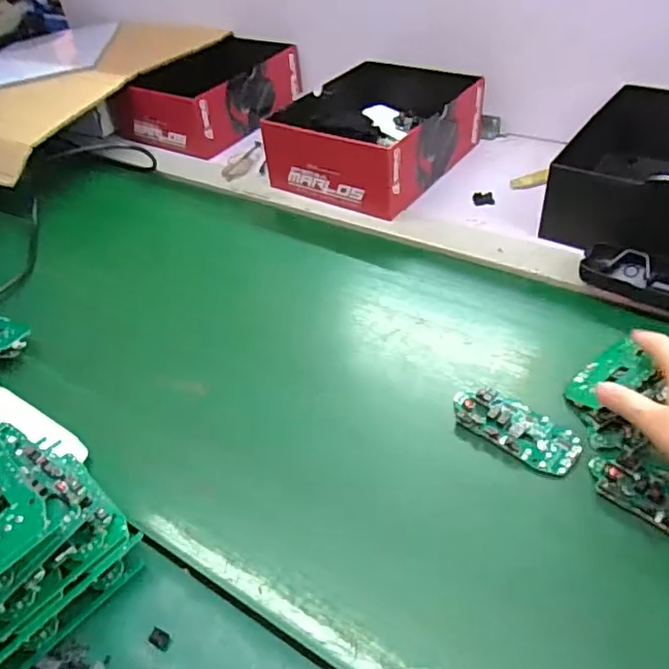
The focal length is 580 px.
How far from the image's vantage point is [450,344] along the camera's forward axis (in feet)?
1.725

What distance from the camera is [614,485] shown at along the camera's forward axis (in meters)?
0.397

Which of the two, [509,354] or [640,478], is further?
[509,354]

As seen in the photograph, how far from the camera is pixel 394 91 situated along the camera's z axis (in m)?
0.843

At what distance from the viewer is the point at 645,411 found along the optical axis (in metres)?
0.384

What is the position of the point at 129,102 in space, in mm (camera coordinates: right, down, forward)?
(-309, -350, 868)

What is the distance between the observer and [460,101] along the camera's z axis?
715 millimetres

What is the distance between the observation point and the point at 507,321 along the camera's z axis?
54.2cm

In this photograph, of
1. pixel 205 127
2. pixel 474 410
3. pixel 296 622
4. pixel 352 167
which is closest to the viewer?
pixel 296 622

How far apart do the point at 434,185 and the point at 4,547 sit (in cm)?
59.7

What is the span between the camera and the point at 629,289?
0.525m

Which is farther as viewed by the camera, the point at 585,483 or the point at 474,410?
the point at 474,410

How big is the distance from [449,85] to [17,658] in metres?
0.841

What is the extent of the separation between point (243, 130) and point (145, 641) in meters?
0.721

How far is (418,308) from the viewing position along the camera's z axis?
567 millimetres

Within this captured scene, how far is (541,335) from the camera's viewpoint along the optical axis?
0.524m

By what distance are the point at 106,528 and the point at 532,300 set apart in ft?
1.372

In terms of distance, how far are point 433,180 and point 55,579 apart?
1.916 ft

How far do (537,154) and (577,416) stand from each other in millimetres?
433

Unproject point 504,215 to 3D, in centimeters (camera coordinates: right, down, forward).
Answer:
(19.5, -13.7, 66.0)

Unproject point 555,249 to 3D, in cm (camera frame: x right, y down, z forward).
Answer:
(22.8, -8.8, 59.2)

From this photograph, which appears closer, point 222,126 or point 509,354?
point 509,354

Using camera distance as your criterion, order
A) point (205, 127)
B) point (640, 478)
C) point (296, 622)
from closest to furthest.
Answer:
1. point (296, 622)
2. point (640, 478)
3. point (205, 127)
